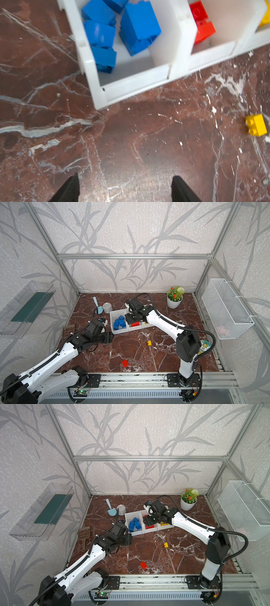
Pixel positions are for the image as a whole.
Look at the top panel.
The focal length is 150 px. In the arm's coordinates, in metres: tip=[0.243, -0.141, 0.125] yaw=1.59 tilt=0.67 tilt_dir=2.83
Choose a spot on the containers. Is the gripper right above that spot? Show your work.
Containers: pixel (134, 85)
Where the gripper would land: (101, 152)
Offset right in the picture ~ 0.035 m
Offset up in the picture ~ 0.079 m
Picture right, in the arm's axes = (cos(yaw), sin(yaw)) = (cos(1.59), sin(1.59)) = (-0.019, 1.000)
Picture up, in the arm's axes = (-sin(yaw), cos(yaw)) = (-1.000, -0.019)
Move = offset right * picture right + offset up * picture up = 0.035 * (-0.019, 1.000) + 0.079 * (-1.000, -0.019) = (-0.080, 0.033) m
Target = tip + move = (0.243, -0.141) + (-0.080, 0.033) = (0.163, -0.108) m
Distance to move = sqrt((-0.080)**2 + 0.033**2) = 0.087 m
Lined up (within 0.02 m)? 0.087 >= 0.02, so no
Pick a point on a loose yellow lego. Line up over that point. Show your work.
Loose yellow lego: pixel (256, 125)
Where the gripper would land: (101, 152)
Offset right in the picture ~ 0.259 m
Offset up in the picture ~ 0.032 m
Picture right, in the arm's axes = (cos(yaw), sin(yaw)) = (cos(1.59), sin(1.59)) = (-0.019, 1.000)
Picture up, in the arm's axes = (-sin(yaw), cos(yaw)) = (-1.000, -0.019)
Move = offset right * picture right + offset up * picture up = 0.259 * (-0.019, 1.000) + 0.032 * (-1.000, -0.019) = (-0.037, 0.258) m
Target = tip + move = (0.243, -0.141) + (-0.037, 0.258) = (0.206, 0.117) m
Distance to move = sqrt((-0.037)**2 + 0.258**2) = 0.261 m
Lined up before moving (within 0.02 m)? 0.261 >= 0.02, so no
